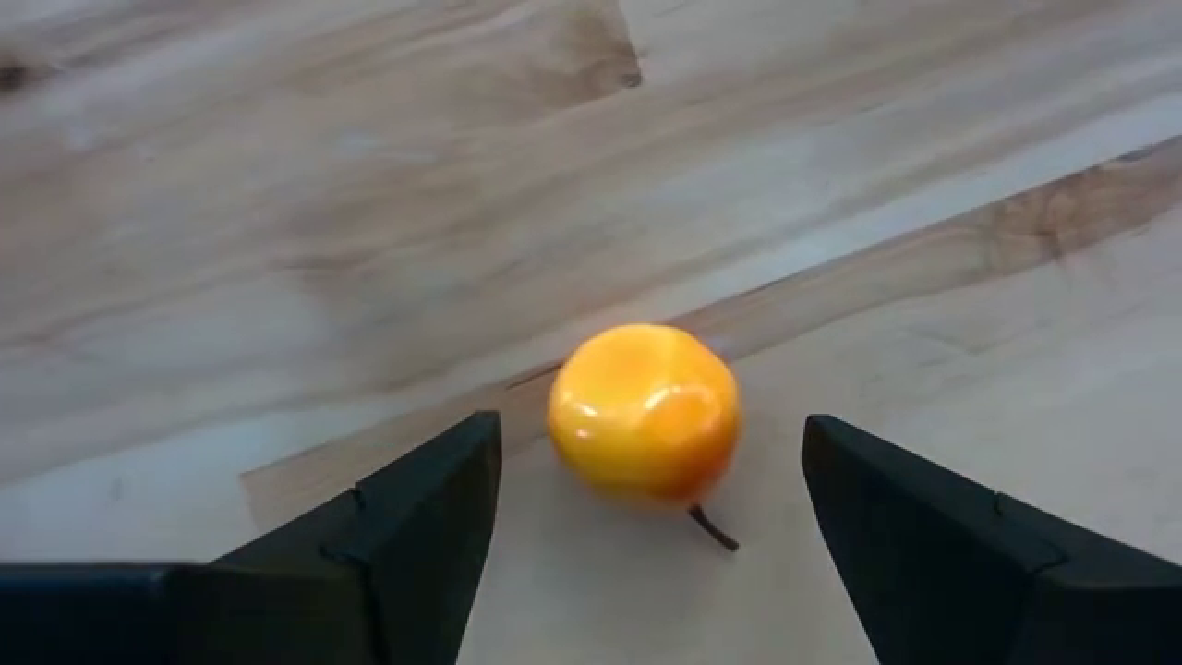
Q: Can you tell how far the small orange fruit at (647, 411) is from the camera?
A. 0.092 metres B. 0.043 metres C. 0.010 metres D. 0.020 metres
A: A
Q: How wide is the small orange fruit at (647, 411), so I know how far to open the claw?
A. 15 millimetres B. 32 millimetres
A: B
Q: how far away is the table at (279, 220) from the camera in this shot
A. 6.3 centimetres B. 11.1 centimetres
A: B
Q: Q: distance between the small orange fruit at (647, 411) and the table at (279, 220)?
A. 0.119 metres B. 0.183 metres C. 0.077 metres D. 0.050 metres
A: C
